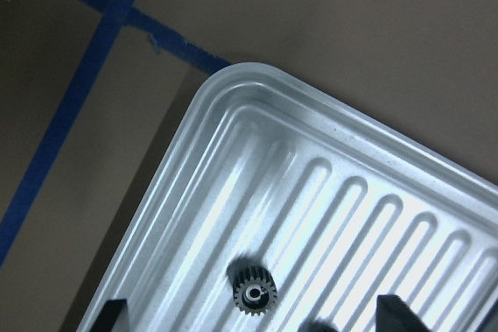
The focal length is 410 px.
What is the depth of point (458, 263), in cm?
20.5
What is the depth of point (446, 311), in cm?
21.0
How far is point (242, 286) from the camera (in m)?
0.198
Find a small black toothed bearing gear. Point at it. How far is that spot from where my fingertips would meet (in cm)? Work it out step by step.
Where the fingertips would meet: pixel (249, 306), depth ≈ 16.0 cm
Small black toothed bearing gear: pixel (256, 294), depth ≈ 20.4 cm
Forward = object depth - fingertip depth = 20.4 - 16.0 = 4.4 cm
Right of the fingertips ≈ 0.6 cm
Down from the fingertips ≈ 1.0 cm
Straight-line distance = sqrt(forward^2 + right^2 + down^2) = sqrt(4.4^2 + 0.6^2 + 1.0^2) = 4.6 cm
